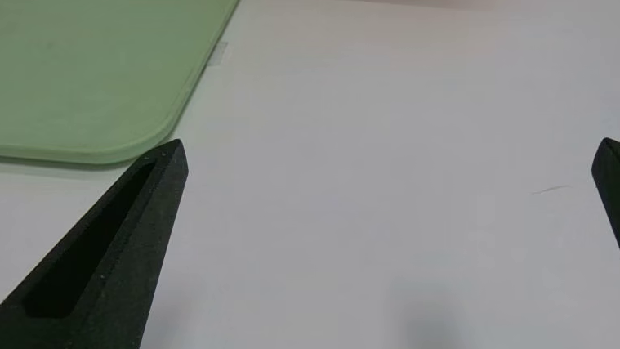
- So how far away from us is the spot at pixel (593, 37) in this picture? Report lengths in cm. Reply in plain English.
- From where the picture was taken, the spot at pixel (593, 37) is about 38.0 cm away.
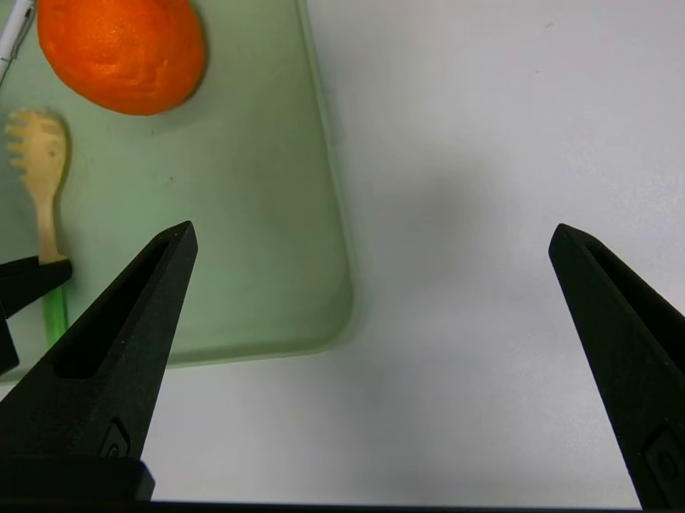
- So how far away from us is the spot at pixel (327, 461) in this picture? Report lengths in cm. Reply in plain English.
- From where the picture was taken, the spot at pixel (327, 461) is about 27.4 cm away.
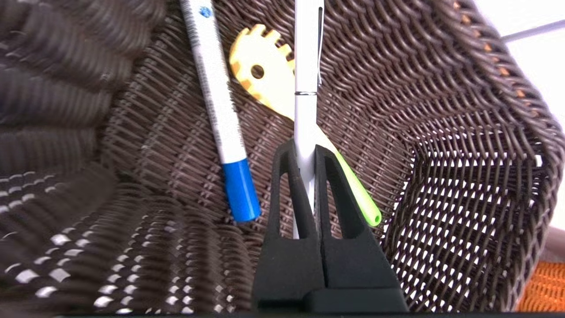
- So how far away from us is the spot at pixel (477, 135) in this picture? Report lengths in cm. Reply in plain English.
- From where the picture was taken, the spot at pixel (477, 135) is about 20.4 cm away.
